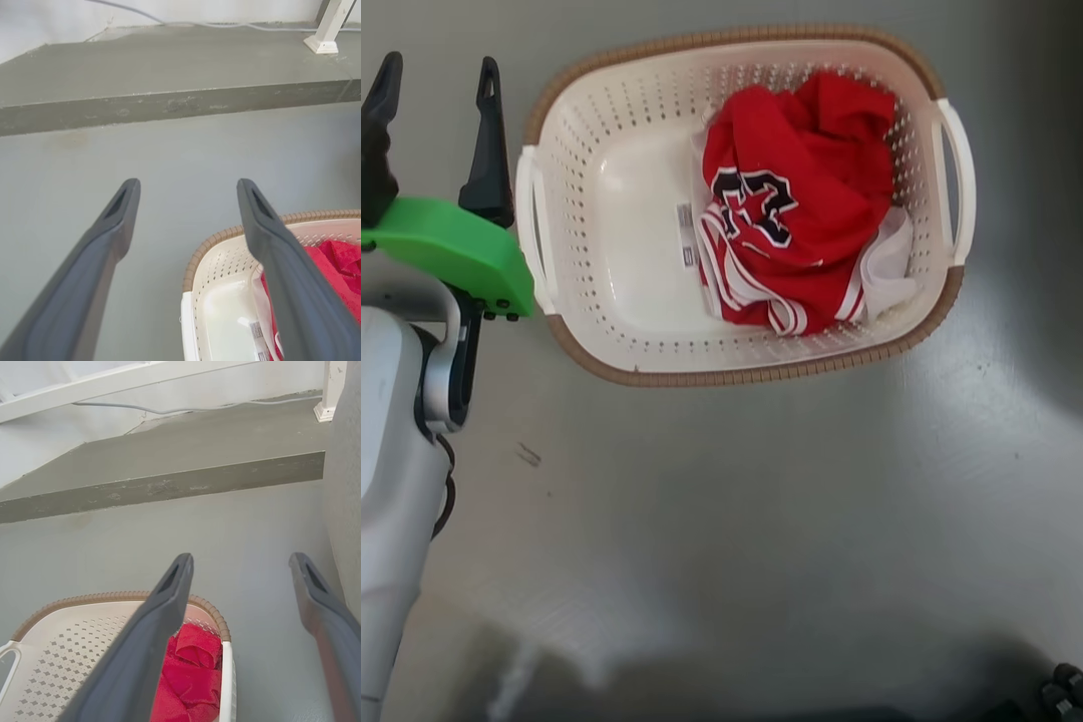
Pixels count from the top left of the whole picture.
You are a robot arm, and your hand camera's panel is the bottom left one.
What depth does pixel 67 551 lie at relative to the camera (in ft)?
2.155

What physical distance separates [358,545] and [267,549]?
273 mm

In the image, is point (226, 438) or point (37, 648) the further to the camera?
point (226, 438)

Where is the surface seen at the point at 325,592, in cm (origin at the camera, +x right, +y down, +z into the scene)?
(5.0, 1.8, 7.7)

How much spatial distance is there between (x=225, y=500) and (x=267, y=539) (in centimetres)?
15.6

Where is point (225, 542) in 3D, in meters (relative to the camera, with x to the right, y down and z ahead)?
(0.094, 0.002, 0.501)

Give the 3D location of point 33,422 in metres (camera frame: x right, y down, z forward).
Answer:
(-0.405, -0.335, 0.770)

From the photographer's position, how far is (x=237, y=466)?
1.770ft

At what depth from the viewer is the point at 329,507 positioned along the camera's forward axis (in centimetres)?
26.6

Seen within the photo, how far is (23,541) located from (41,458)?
0.266 metres

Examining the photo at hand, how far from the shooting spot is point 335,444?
23.9 centimetres

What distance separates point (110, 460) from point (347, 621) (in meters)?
0.746

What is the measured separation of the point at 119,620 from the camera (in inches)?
15.07

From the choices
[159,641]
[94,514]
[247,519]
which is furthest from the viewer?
[94,514]

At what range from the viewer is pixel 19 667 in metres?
0.347

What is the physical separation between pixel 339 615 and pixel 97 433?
3.080ft

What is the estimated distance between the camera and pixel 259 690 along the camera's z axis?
32.4 cm

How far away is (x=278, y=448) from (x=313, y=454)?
8.0cm

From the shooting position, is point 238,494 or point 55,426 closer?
point 238,494

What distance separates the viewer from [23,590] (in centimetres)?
62.7

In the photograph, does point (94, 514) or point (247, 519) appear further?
point (94, 514)

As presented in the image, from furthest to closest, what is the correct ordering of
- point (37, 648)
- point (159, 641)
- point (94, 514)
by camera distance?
point (94, 514), point (37, 648), point (159, 641)

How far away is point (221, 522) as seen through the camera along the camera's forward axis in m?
0.538
